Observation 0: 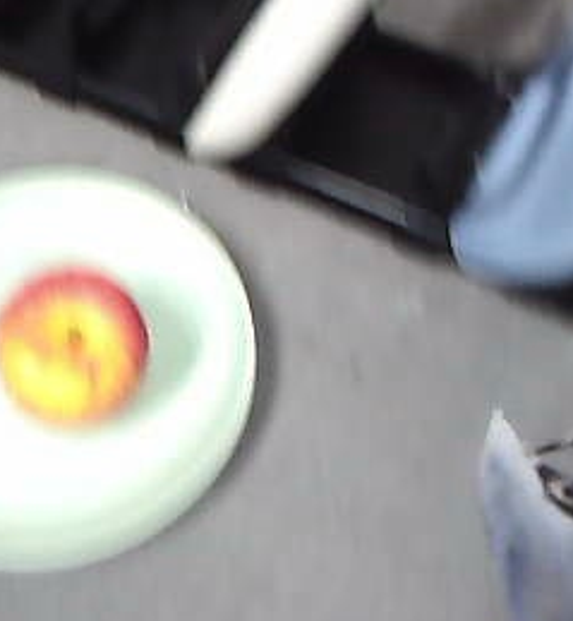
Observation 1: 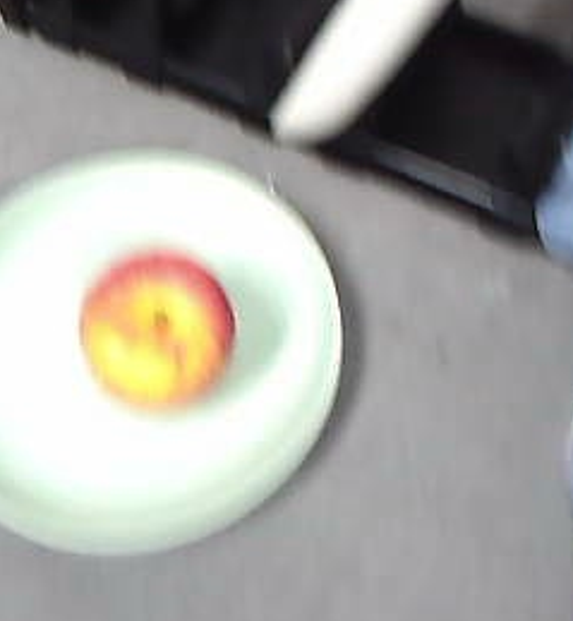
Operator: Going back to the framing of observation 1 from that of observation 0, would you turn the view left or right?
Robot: left
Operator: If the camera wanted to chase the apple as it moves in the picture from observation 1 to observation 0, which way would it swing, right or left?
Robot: left
